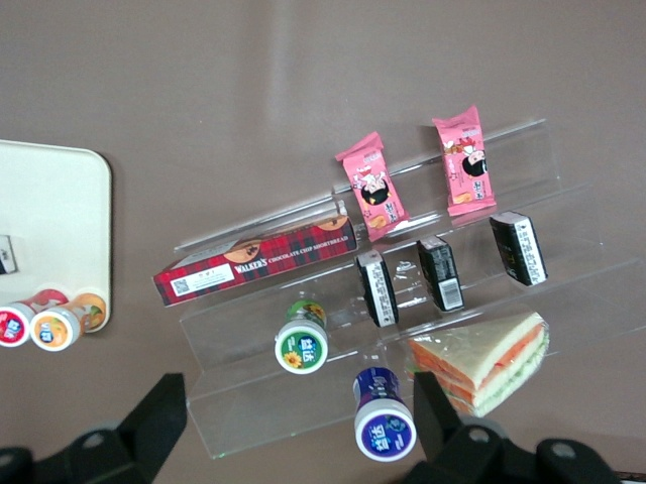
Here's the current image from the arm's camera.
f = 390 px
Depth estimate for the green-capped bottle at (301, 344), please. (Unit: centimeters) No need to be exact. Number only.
40
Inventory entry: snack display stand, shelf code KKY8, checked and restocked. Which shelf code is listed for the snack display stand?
KKY8
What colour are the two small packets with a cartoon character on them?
Pink
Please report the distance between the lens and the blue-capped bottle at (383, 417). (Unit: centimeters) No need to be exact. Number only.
35
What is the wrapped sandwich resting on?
The wrapped sandwich is resting on the clear stepped stand.
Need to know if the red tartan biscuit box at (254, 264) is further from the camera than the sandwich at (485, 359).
yes
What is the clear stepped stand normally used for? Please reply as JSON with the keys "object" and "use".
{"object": "clear stepped stand", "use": "displaying or holding small items in rows"}
